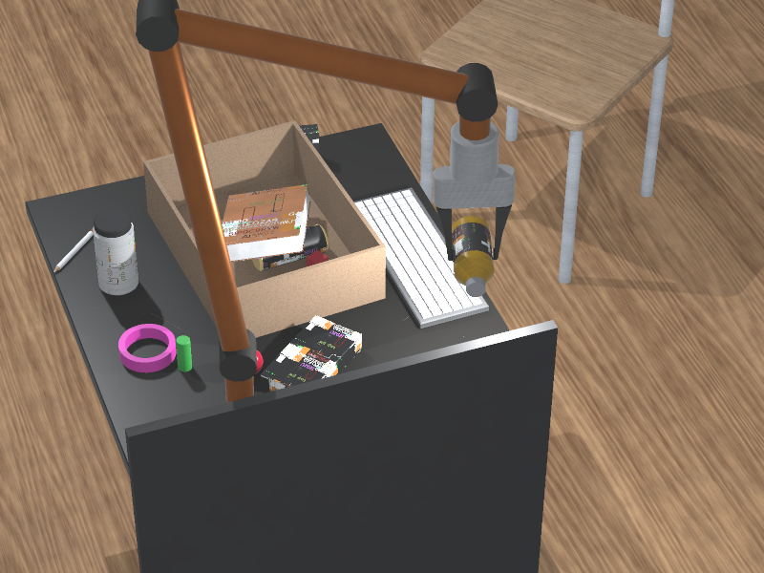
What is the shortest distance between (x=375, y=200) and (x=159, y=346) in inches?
21.04

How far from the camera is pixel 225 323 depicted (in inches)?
129.85

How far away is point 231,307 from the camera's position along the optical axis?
328.0 cm

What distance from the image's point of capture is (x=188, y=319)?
371.9cm

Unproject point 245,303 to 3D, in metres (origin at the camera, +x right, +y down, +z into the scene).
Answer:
(-0.232, 0.029, 3.622)

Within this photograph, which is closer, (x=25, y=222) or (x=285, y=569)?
(x=285, y=569)

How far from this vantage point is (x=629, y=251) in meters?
4.901

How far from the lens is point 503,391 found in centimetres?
355.0

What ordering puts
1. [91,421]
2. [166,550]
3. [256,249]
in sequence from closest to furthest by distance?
[166,550] → [256,249] → [91,421]

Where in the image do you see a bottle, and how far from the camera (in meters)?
(472, 254), 3.238 meters

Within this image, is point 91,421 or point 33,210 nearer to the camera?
point 33,210

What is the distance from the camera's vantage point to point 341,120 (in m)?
5.272

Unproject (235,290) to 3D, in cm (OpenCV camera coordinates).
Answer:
(-22.6, 0.7, 327.3)

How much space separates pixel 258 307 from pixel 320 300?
11.9 centimetres

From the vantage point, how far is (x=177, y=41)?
293.2cm

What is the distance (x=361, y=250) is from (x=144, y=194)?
1.523 ft

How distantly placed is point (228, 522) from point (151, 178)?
2.268ft

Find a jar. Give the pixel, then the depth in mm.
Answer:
[116, 252], 3692 mm

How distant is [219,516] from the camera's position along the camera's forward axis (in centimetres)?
349.4
